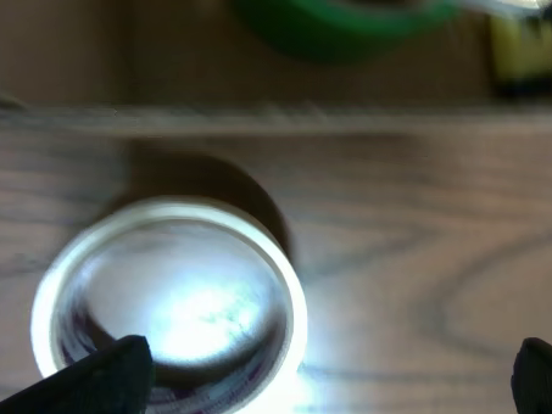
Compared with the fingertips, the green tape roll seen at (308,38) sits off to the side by 7 mm to the left.
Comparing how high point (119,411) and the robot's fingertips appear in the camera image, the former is lower.
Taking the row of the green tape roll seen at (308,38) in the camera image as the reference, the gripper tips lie below it.
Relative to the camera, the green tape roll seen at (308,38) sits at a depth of 140 mm.
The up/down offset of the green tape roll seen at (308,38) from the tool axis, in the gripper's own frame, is 68 mm up.
